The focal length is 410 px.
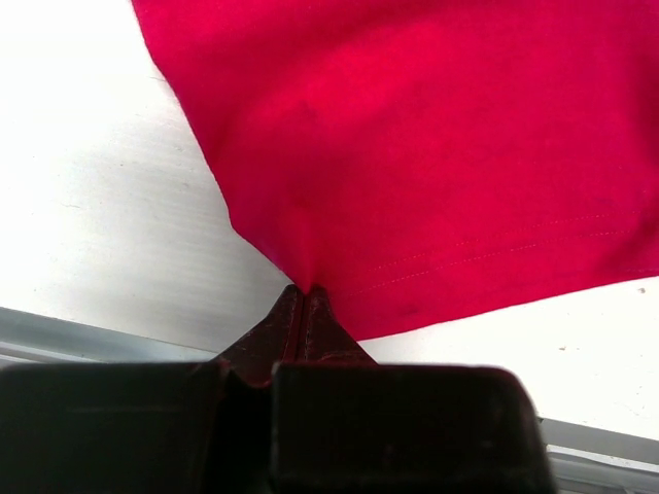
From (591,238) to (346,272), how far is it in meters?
0.092

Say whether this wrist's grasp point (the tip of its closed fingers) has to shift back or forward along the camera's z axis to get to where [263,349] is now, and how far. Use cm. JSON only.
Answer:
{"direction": "back", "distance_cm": 6.2}

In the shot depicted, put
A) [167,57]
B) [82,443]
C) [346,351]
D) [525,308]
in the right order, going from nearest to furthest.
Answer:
[82,443] < [346,351] < [167,57] < [525,308]

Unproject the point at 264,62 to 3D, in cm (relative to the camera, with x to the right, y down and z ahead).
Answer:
(-1.7, -5.6, 11.8)

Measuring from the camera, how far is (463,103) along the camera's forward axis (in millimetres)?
127

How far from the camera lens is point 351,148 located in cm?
12.9

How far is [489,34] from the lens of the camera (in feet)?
0.393

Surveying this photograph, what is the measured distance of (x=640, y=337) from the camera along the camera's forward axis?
16.8cm

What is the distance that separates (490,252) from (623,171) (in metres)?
0.052

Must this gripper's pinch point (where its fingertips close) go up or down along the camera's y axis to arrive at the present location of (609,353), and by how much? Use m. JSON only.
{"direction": "down", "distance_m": 0.027}

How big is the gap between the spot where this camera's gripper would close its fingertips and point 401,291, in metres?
0.035

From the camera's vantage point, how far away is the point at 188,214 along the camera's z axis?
0.456ft

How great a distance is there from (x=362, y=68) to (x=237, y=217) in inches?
2.44

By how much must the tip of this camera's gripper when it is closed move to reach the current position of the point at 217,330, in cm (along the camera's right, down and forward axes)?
(-3.5, 1.4, 0.6)

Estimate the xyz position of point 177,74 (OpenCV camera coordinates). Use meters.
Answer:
(-0.042, -0.052, 0.118)

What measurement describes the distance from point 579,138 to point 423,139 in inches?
2.11

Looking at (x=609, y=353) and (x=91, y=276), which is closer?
(x=91, y=276)

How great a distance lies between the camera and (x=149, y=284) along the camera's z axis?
0.483 ft

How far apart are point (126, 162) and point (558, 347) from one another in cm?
18.1

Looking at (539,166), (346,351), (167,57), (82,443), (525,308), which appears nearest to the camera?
(82,443)

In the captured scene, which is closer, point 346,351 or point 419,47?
point 346,351

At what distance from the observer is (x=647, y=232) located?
14.7 cm

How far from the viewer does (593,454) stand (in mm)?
192

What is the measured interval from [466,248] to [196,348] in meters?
0.110

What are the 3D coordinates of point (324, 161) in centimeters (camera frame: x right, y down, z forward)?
(0.1, -2.9, 13.0)

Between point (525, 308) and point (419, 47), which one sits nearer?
point (419, 47)

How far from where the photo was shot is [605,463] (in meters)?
0.195
